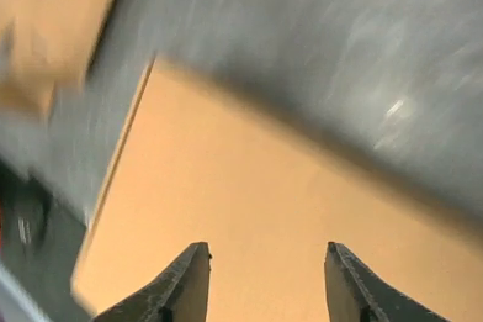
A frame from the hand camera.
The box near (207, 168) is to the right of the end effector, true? No
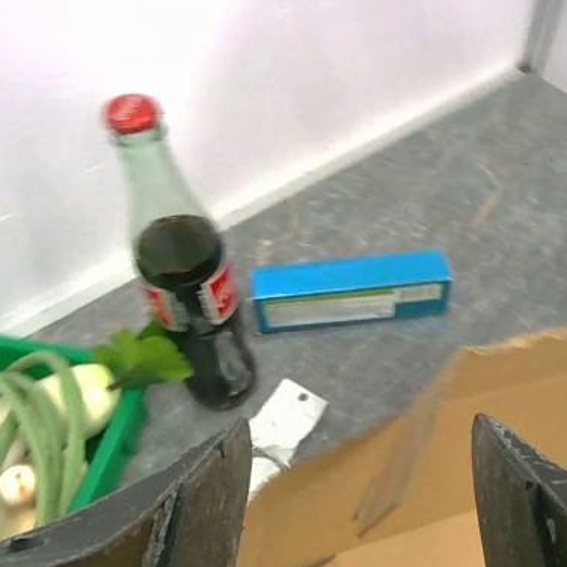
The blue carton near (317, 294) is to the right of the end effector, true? No
